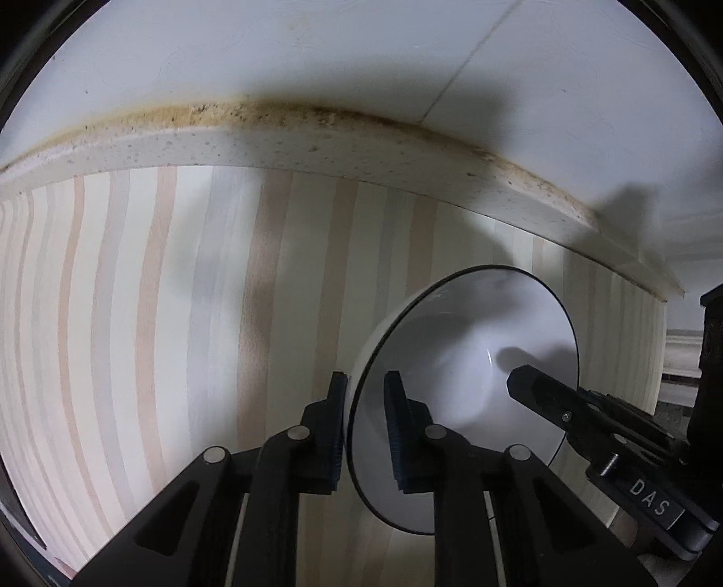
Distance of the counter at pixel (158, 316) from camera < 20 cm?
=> yes
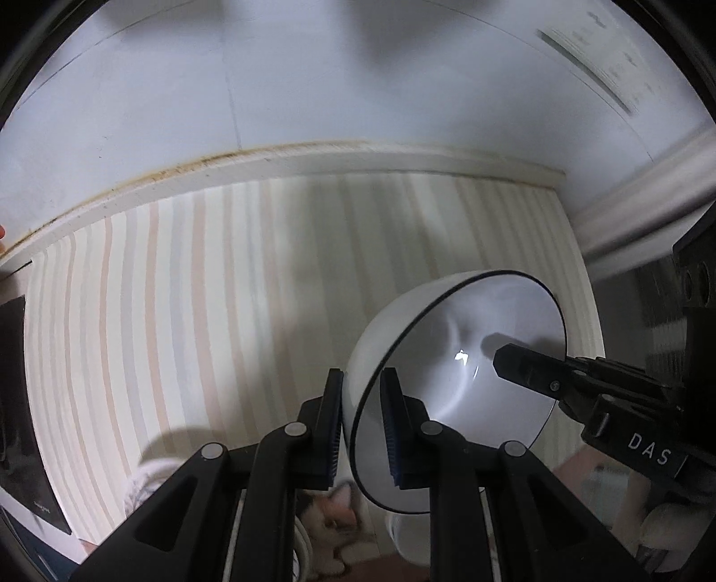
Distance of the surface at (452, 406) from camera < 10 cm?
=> no
